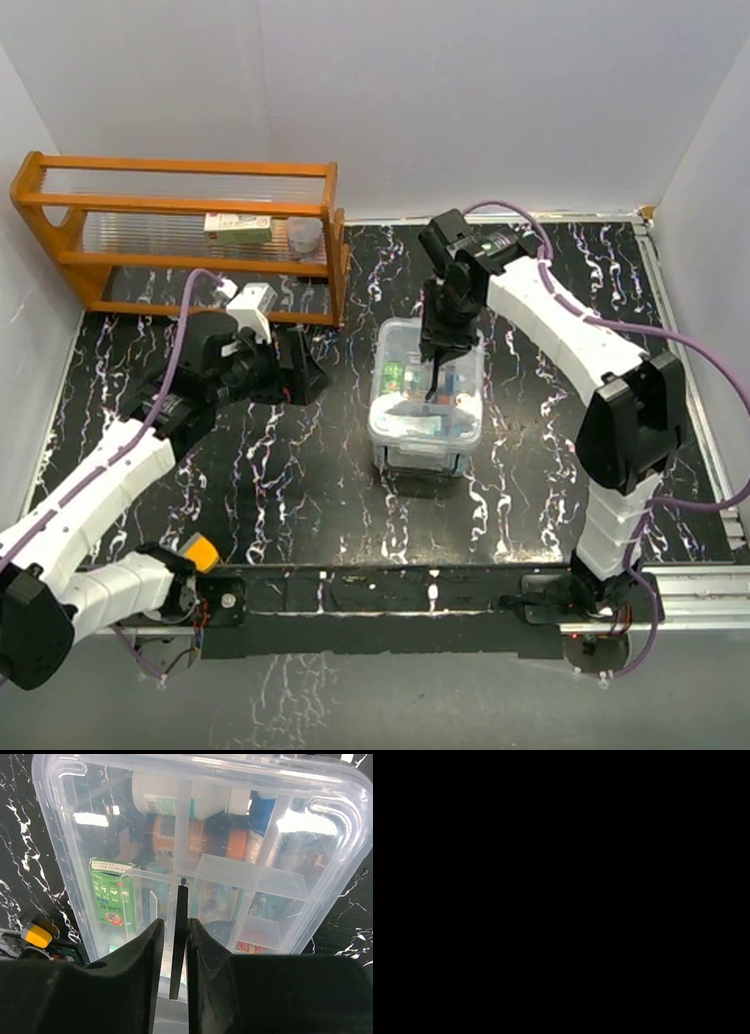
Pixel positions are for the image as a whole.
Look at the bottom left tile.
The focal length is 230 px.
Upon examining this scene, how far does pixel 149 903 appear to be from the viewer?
171 millimetres

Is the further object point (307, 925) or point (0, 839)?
point (0, 839)

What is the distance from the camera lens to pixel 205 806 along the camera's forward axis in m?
0.221

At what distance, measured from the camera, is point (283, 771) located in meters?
0.097

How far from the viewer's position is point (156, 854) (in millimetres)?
259

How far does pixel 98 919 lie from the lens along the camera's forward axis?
191mm

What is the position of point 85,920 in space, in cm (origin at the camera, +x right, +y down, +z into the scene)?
(-8.7, 2.1, 19.5)

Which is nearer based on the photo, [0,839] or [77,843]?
[77,843]

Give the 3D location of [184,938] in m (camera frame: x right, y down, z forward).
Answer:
(-0.001, 0.024, 0.130)

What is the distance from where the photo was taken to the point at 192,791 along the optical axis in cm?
21.5

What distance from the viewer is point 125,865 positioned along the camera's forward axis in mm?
160

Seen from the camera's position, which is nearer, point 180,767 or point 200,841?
point 180,767

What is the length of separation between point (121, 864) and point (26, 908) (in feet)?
1.244

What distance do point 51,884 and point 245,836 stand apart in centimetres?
31.6

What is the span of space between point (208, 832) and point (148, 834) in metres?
0.064

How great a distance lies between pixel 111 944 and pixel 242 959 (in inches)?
7.81

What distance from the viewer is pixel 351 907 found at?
270 mm
